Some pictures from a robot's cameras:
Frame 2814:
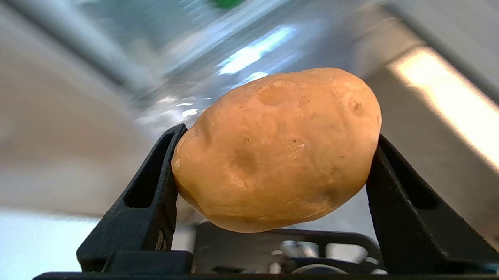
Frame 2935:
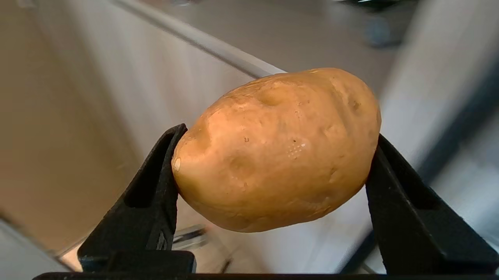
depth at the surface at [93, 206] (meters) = 1.32
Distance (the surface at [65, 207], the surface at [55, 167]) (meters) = 0.25
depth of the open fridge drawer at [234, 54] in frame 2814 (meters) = 0.57
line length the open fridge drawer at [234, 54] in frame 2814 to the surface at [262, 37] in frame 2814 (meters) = 0.07
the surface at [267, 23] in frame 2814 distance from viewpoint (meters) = 0.55
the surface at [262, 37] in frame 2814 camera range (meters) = 0.56
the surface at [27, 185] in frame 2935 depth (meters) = 1.04
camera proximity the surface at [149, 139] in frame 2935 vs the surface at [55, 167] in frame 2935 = surface at [55, 167] in frame 2935
